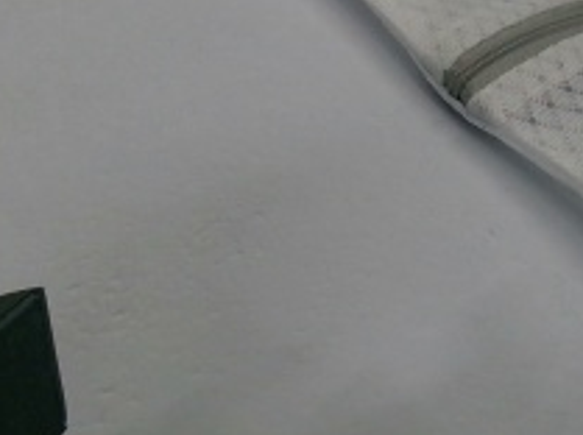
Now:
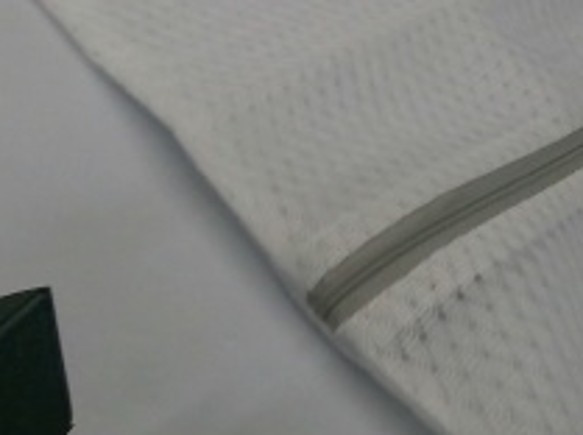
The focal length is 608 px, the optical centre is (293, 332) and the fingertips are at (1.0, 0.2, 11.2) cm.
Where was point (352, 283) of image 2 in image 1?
[485, 60]
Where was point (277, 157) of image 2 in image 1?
out of view
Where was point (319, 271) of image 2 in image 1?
[456, 52]
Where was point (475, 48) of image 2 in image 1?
out of view
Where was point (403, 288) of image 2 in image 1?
[532, 65]
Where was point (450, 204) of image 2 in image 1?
[577, 9]
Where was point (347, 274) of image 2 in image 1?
[481, 53]
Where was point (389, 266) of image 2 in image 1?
[519, 48]
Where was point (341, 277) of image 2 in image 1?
[476, 56]
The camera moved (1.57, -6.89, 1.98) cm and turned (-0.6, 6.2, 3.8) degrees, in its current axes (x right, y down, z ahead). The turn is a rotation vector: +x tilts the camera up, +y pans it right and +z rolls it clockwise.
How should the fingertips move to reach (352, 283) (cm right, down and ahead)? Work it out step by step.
Match in image 1: (485, 60)
Lens distortion: small
Corrected for the turn = (485, 60) rotated by (0.6, -6.2, -3.8) degrees = (398, 50)
Parallax in y = 50 − 283 = -233 px
Pixels from centre = 50 − 332 = -282 px
Depth = (focal length × move down − pixels from centre × move ahead) / parallax = (608 × (-6.89) − (-282) × 1.98) / (-233) = (-4189.12 − (-558.36)) / (-233) = -3630.76 / (-233) = 15.6 cm
Right of the camera = (x − centre x) × depth / focal length = (352 − 293) × 15.6 / 608 = 1.5 cm
Down from the camera = (y − centre y) × depth / focal length = (283 − 332) × 15.6 / 608 = -1.3 cm
From the fingertips = (right, down, depth) − fingertips = (1.5, -1.3, 15.6) − (1.0, 0.2, 11.2) = (0.5, -1.5, 4.4) cm
Between the fingers? no
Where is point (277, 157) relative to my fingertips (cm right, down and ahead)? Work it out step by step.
Match in image 1: out of view, so can't triangulate
Depth ≈ 17.4 cm
Right of the camera = (x − centre x) × depth / focal length = (277 − 293) × 17.4 / 608 = -0.5 cm
Down from the camera = (y − centre y) × depth / focal length = (157 − 332) × 17.4 / 608 = -5.0 cm
From the fingertips = (right, down, depth) − fingertips = (-0.5, -5.0, 17.4) − (1.0, 0.2, 11.2) = (-1.5, -5.2, 6.2) cm
Between the fingers? no
